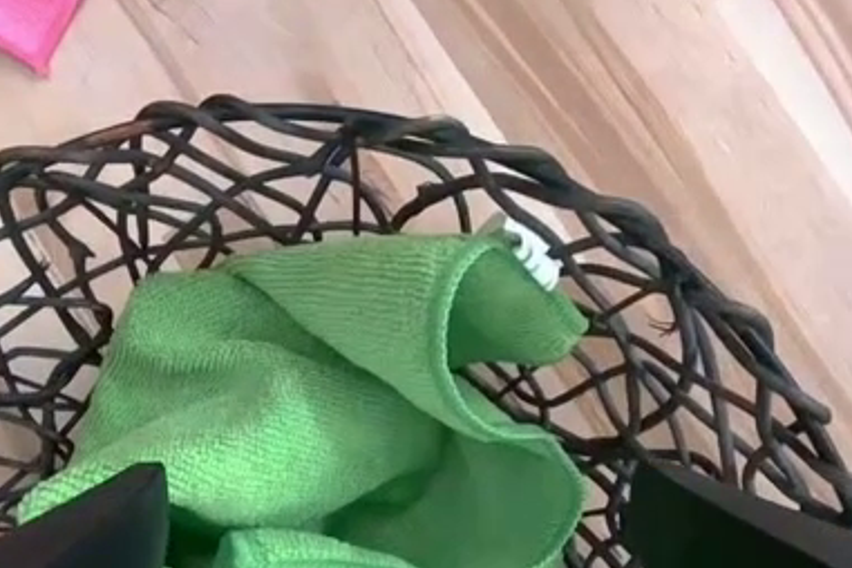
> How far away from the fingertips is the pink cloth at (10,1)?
My estimate: 28.8cm.
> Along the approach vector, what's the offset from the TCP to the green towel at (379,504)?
The green towel at (379,504): 11.1cm.
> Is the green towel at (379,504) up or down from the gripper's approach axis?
Move down.
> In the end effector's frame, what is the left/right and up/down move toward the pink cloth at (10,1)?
You'd move 14.6cm to the left and 9.3cm up.
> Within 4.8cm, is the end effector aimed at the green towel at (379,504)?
No.
